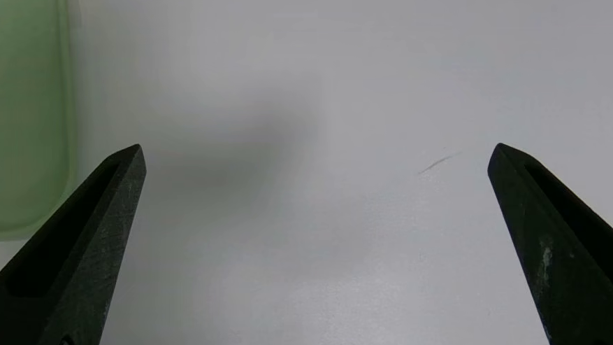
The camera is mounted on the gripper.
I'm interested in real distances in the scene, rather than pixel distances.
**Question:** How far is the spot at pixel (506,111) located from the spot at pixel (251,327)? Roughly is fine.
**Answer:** 19 cm

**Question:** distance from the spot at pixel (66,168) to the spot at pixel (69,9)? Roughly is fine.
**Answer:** 9 cm

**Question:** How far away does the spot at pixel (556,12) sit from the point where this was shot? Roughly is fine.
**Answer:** 29 cm

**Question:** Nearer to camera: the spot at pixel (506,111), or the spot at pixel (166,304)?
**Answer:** The spot at pixel (166,304)

